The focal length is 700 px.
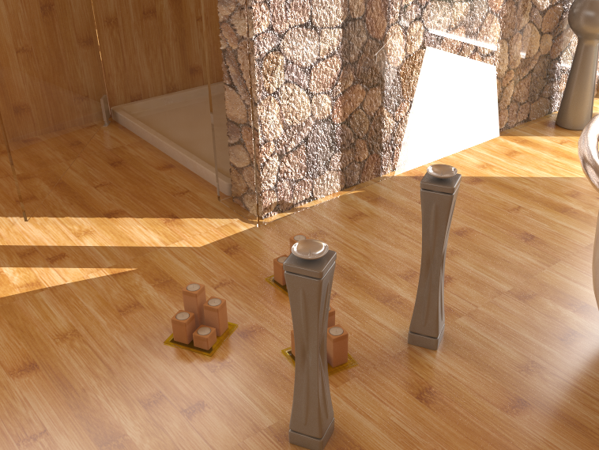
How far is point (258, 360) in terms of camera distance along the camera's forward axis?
174 centimetres

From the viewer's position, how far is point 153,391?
5.41 feet

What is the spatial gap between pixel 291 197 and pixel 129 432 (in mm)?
1047

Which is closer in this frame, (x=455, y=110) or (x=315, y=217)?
(x=315, y=217)

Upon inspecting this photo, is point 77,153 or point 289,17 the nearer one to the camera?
point 289,17

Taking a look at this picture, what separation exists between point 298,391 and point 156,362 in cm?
47

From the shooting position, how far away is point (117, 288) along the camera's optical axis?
202cm

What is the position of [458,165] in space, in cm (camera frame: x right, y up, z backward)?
(62, 23, -272)

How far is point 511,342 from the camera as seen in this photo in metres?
1.78

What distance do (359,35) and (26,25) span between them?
3.55 feet

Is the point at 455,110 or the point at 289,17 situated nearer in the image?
the point at 289,17

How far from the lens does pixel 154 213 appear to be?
7.91 ft

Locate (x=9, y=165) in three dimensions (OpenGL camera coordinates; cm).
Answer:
(-113, 23, -278)

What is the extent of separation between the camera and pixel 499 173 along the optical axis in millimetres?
2649

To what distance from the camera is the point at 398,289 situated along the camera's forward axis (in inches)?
78.4

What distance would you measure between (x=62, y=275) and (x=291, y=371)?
81cm

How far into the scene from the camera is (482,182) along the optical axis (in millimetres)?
2586

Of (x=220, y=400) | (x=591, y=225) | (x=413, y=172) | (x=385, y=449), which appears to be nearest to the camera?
(x=385, y=449)

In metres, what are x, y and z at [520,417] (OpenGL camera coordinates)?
(0.50, -0.43, -1.55)

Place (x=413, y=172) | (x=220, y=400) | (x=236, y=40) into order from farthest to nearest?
1. (x=413, y=172)
2. (x=236, y=40)
3. (x=220, y=400)

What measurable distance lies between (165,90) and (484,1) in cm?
152

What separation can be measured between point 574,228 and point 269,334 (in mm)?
1115

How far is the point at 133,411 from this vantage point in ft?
5.22
